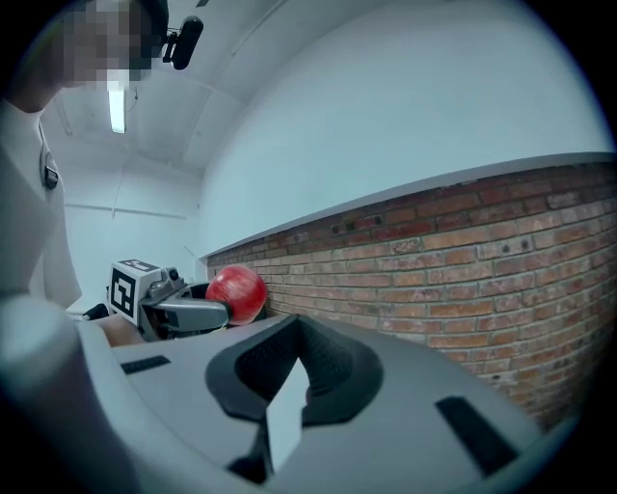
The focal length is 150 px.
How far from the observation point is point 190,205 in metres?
2.143

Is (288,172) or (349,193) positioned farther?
(288,172)

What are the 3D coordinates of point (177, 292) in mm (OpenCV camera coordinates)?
(-189, 70, 170)

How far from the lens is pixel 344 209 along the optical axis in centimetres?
55.6

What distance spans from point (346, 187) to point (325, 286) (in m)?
0.441

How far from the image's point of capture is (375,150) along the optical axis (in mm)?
401

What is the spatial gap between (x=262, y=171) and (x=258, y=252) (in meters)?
0.570

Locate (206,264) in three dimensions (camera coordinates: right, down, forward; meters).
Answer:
(-1.654, 0.321, 2.163)

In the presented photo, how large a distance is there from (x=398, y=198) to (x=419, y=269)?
267 mm

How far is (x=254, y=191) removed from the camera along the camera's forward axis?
87.6 cm

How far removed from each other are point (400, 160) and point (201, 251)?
7.954 feet

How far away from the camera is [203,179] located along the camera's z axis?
89.39 inches

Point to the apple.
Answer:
(236, 293)

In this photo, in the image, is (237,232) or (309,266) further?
(237,232)

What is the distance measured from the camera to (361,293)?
0.555m

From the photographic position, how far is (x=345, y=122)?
471mm

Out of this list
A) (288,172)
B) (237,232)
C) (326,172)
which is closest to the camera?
(326,172)

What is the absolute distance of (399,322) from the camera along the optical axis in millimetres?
445
